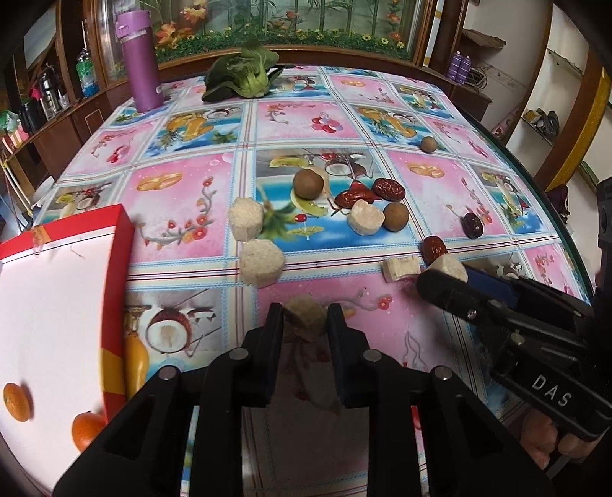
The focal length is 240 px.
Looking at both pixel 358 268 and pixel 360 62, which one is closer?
pixel 358 268

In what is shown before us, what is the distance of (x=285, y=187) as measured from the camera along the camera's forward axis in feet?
0.65

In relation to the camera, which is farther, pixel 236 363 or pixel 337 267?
pixel 337 267

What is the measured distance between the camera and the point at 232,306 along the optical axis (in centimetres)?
13.7

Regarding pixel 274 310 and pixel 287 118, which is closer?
pixel 274 310

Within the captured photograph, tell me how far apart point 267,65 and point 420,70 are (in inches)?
48.80

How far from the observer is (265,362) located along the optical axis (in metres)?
0.08

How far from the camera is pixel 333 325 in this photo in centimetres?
10.0

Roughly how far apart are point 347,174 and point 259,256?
0.13m

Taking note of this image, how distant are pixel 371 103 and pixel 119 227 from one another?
16.31 inches

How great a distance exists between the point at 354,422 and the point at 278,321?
0.242 feet

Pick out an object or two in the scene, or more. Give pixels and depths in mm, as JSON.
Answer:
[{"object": "red tray", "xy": [114, 244], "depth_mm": 123}, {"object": "beige chunk", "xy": [306, 320], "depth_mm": 118}, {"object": "tablecloth", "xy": [183, 213], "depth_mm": 176}]

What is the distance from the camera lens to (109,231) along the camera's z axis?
15.1 cm

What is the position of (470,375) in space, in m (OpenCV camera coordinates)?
(0.115, 0.085, 0.115)

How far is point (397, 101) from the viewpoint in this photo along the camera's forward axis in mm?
369

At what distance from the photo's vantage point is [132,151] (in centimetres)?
23.2

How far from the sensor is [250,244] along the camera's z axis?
0.474 ft

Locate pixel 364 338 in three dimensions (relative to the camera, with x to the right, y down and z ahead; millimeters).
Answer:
(25, 35, 89)
